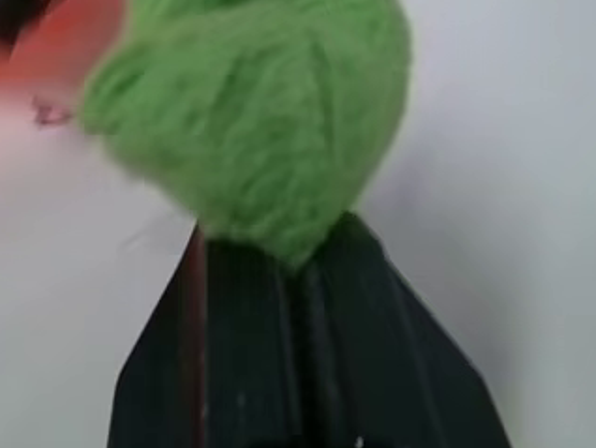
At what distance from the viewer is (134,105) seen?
75 millimetres

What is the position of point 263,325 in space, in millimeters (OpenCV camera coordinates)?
(-3, 9, 66)

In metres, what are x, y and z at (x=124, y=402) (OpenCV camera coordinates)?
(-0.015, 0.015, 0.063)

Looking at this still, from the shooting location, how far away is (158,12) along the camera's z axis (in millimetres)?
89

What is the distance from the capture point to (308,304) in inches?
2.72

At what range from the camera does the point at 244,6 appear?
83 millimetres

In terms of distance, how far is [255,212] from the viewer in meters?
0.072

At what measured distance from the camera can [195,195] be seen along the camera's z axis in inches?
2.87

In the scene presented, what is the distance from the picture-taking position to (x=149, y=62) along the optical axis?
0.077 meters

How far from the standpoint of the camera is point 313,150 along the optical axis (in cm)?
7.2

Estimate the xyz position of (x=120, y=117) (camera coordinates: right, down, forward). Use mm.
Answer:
(-19, -11, 76)

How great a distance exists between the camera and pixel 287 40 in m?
0.074
